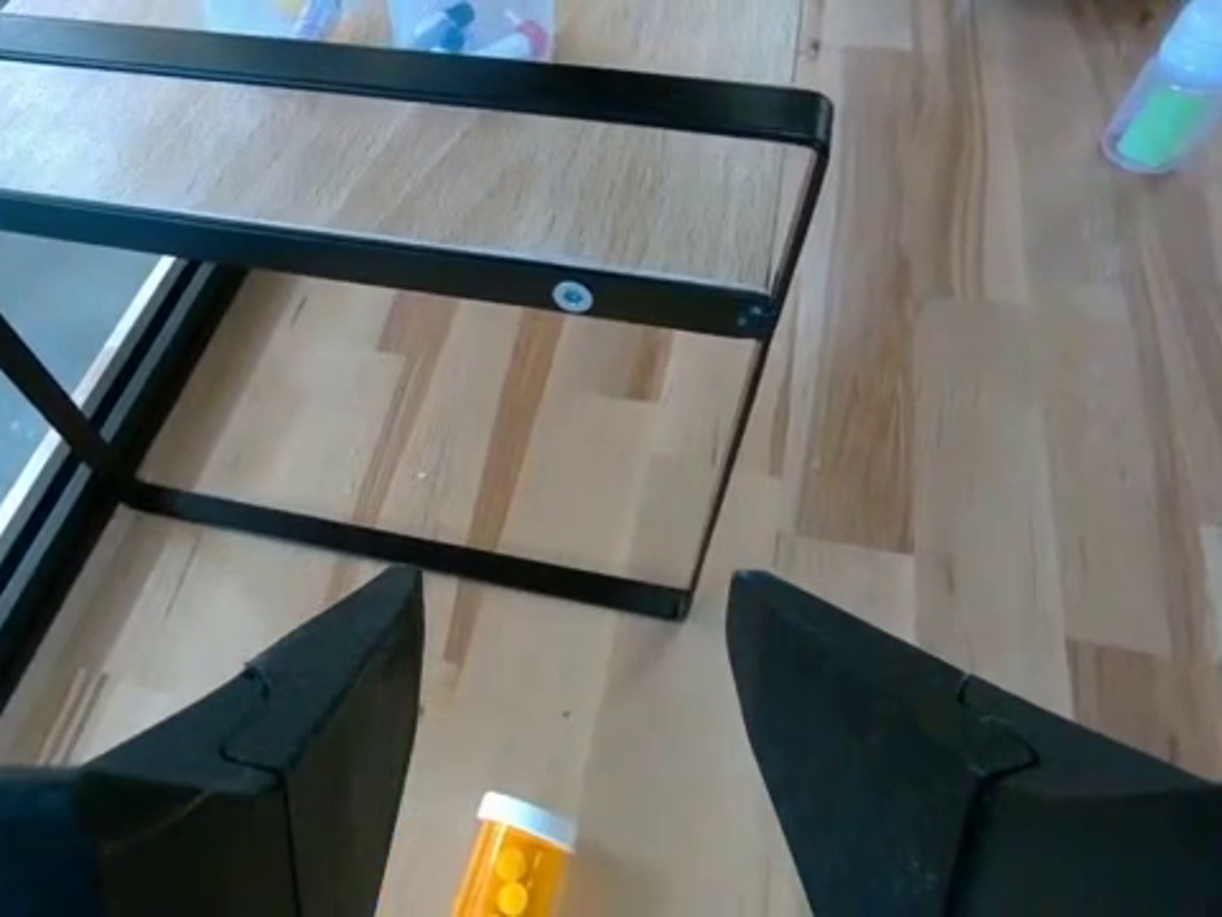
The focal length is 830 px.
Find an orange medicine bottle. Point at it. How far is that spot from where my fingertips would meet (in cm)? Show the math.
Where the fingertips would meet: at (593, 609), depth ≈ 11.0 cm
Orange medicine bottle: at (525, 836), depth ≈ 21.1 cm
Forward = object depth - fingertip depth = 21.1 - 11.0 = 10.1 cm
Right of the fingertips ≈ -0.8 cm
Down from the fingertips ≈ 7.6 cm
Straight-line distance = √(forward² + right² + down²) = √(10.1² + (-0.8)² + 7.6²) = 12.7 cm
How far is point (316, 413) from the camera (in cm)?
30.9
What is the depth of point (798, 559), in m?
0.27
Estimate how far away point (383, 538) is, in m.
0.28
